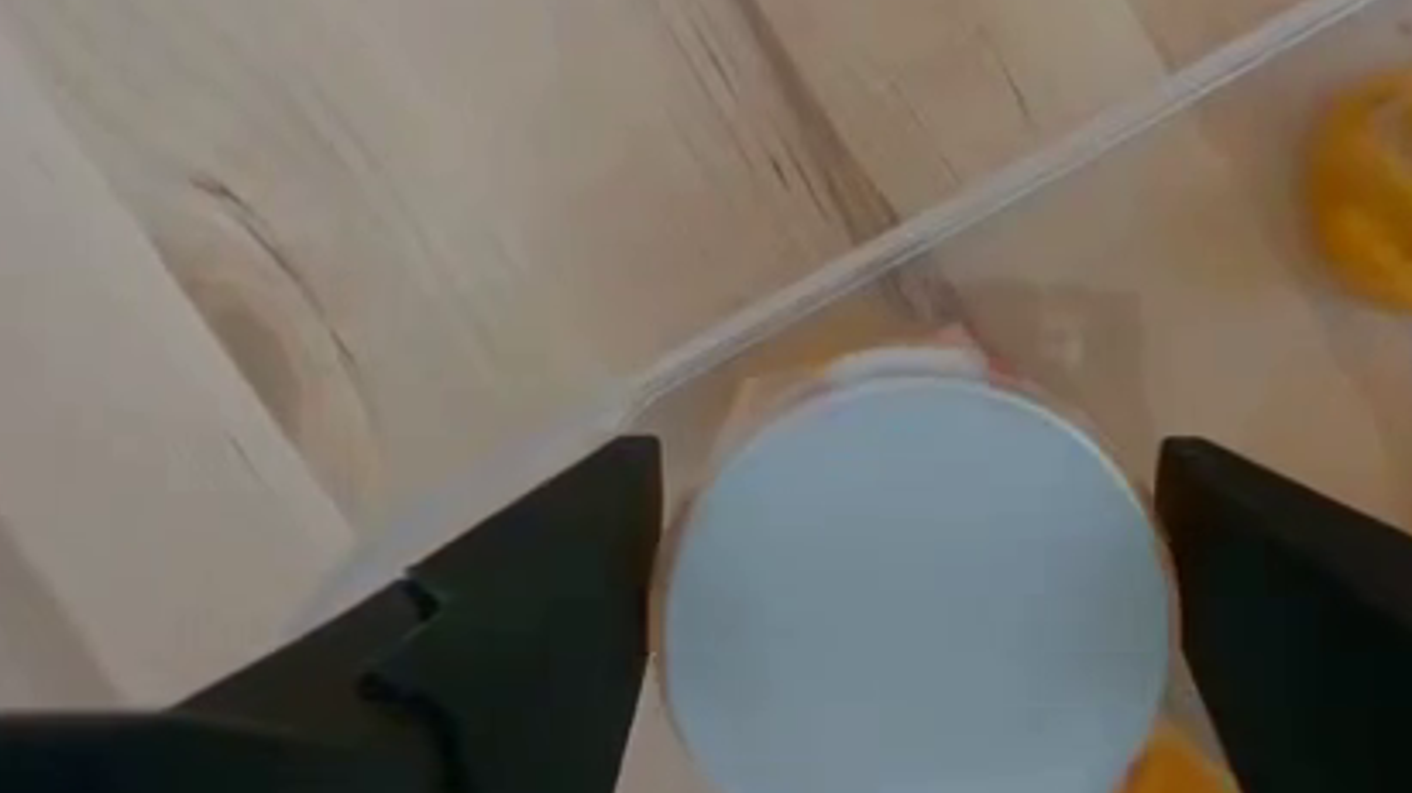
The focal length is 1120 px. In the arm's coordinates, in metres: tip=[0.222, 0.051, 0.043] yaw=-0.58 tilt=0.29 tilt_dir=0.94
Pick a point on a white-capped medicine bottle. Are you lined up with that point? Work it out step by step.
White-capped medicine bottle: pixel (915, 616)
Where the gripper would land: (923, 475)
Offset right in the image ≈ -0.004 m
Offset up in the image ≈ -0.004 m
Image right, in the arm's axes = (cos(yaw), sin(yaw)) = (cos(-0.58), sin(-0.58)) = (0.836, -0.548)
Image up, in the arm's axes = (-sin(yaw), cos(yaw)) = (0.548, 0.836)
Move = offset right × image right + offset up × image up = -0.004 × (0.836, -0.548) + (-0.004) × (0.548, 0.836) = (-0.006, -0.001) m
Goal = tip + move = (0.222, 0.051) + (-0.006, -0.001) = (0.216, 0.050) m
Distance to move = √((-0.006)² + (-0.001)²) = 0.006 m
Lined up (within 0.02 m)? 0.006 < 0.02, so yes
